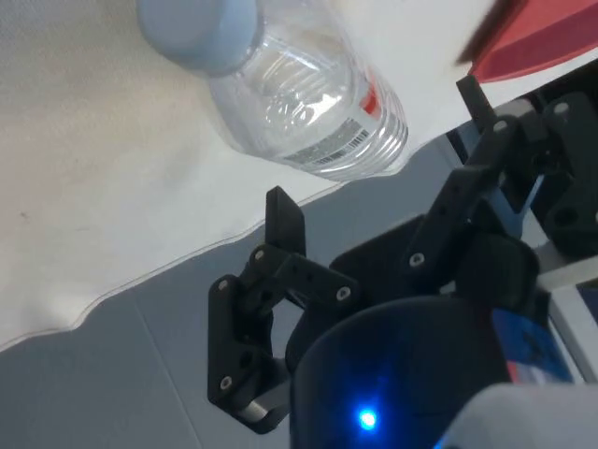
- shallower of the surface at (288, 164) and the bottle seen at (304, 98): the bottle seen at (304, 98)
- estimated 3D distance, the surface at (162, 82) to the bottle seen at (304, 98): 9.0 centimeters
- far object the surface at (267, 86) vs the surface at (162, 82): the surface at (162, 82)
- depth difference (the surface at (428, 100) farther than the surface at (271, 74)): 33.0 centimeters
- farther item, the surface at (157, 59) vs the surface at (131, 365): the surface at (131, 365)
